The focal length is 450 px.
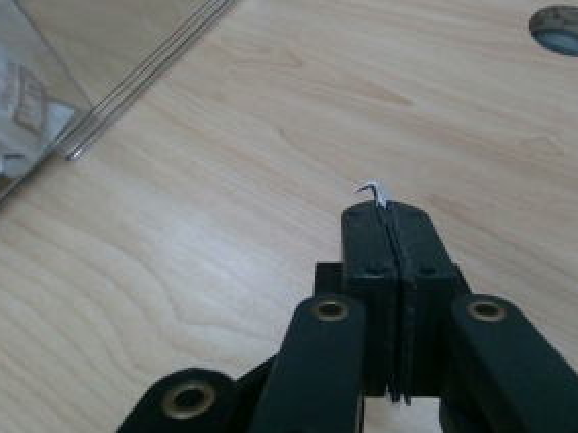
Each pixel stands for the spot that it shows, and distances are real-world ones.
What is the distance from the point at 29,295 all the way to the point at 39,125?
0.087 m

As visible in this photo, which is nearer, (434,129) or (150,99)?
(434,129)

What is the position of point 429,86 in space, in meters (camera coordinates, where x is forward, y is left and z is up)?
(0.247, -0.082, 0.075)

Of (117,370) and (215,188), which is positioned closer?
(117,370)

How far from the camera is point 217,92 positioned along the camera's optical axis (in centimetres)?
26.7

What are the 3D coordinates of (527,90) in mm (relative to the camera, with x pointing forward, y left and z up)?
(235, -135, 71)

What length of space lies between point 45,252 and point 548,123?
0.263 m

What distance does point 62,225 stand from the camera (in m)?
0.234

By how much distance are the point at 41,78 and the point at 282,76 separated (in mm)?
130

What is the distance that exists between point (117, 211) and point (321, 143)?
4.30 inches

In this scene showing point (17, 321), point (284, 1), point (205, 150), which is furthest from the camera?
point (284, 1)

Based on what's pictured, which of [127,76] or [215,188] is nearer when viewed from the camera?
[215,188]

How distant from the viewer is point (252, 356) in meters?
0.187

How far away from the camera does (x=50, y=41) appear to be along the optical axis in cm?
31.2

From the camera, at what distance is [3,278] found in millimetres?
224

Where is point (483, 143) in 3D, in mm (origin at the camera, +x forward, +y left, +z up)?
(222, -102, 38)

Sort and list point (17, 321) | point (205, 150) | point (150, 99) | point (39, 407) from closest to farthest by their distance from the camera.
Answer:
point (39, 407) → point (17, 321) → point (205, 150) → point (150, 99)

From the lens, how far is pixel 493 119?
0.229 metres

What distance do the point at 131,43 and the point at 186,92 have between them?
0.064 metres

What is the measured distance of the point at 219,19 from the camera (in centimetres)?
30.2

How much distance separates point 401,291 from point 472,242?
0.433 feet

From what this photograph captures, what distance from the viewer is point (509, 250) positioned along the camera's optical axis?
192 millimetres

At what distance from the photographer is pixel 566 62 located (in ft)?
0.793
